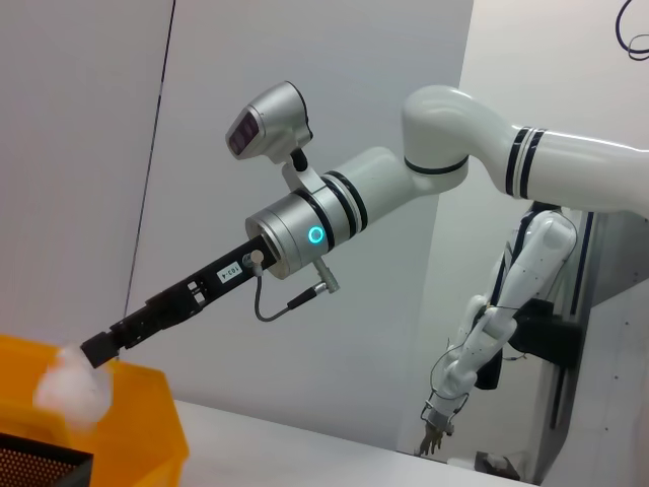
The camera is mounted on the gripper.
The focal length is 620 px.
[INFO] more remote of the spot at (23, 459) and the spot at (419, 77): spot at (419, 77)
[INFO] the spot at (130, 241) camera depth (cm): 83.7
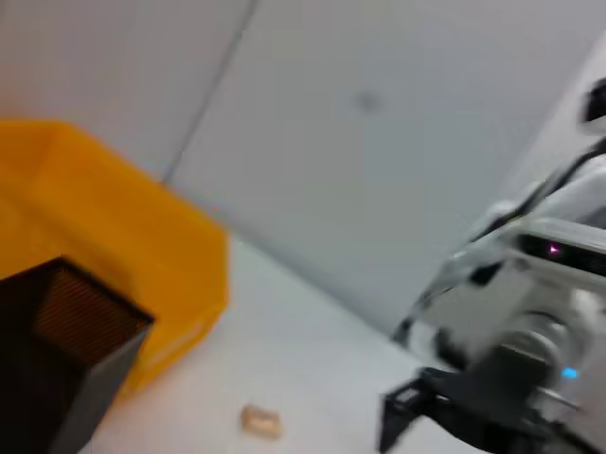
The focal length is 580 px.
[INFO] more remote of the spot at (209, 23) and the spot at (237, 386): spot at (209, 23)
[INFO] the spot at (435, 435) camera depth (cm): 70.6
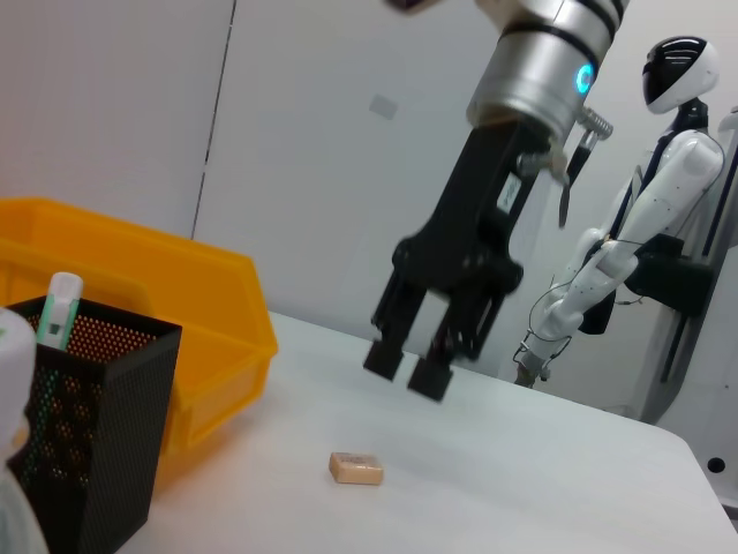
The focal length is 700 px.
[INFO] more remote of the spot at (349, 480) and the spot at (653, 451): spot at (653, 451)
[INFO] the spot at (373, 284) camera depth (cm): 81.4
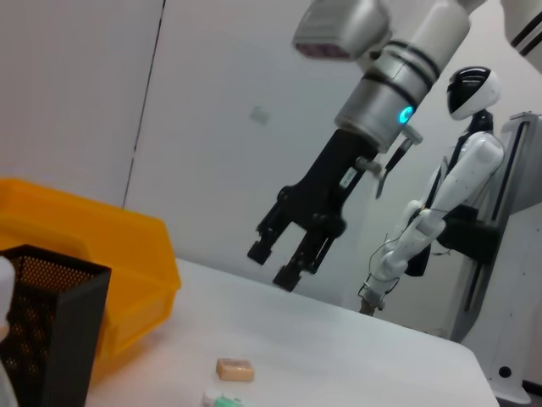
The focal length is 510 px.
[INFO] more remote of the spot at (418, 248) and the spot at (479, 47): spot at (479, 47)
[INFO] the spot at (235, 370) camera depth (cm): 48.3
